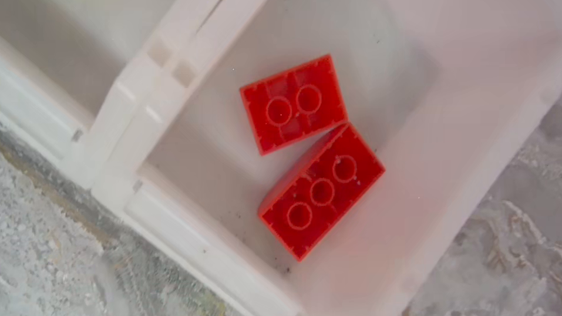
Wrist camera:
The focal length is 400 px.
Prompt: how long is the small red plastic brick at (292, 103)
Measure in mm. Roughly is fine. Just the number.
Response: 47

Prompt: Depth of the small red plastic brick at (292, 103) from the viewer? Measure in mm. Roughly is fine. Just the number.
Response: 191

